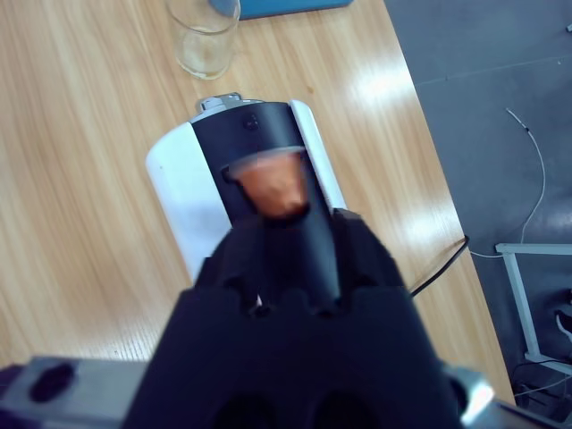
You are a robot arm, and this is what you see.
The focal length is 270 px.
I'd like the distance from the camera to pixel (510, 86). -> Pixel (510, 86) sits about 66.3 in away.
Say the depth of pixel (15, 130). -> It's roughly 10.3 in from the lens.
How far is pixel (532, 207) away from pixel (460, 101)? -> Straight line: 33.4 in.
